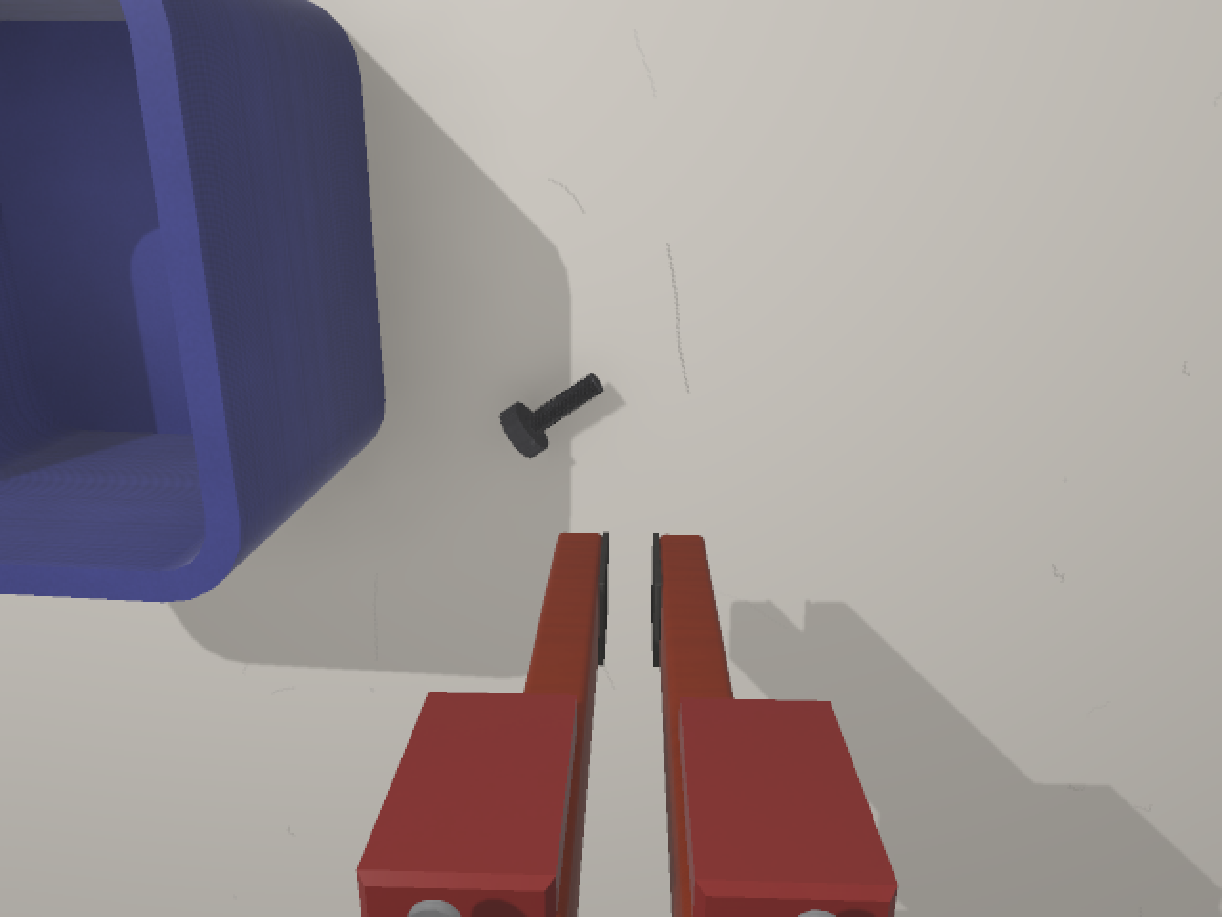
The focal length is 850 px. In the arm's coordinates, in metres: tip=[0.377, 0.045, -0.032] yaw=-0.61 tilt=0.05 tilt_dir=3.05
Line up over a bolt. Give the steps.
Bolt: pixel (547, 415)
Going straight down, the gripper lands at: (641, 472)
Offset right in the image ≈ -0.024 m
Offset up in the image ≈ 0.019 m
Image right, in the arm's axes = (cos(yaw), sin(yaw)) = (cos(-0.61), sin(-0.61)) = (0.820, -0.573)
Image up, in the arm's axes = (-sin(yaw), cos(yaw)) = (0.573, 0.820)
Move = offset right × image right + offset up × image up = -0.024 × (0.820, -0.573) + 0.019 × (0.573, 0.820) = (-0.009, 0.029) m
New position = tip + move = (0.377, 0.045) + (-0.009, 0.029) = (0.368, 0.074) m
Distance to move = √((-0.009)² + 0.029²) = 0.030 m
Lined up to begin with (within 0.02 m)? 0.030 ≥ 0.02, so no
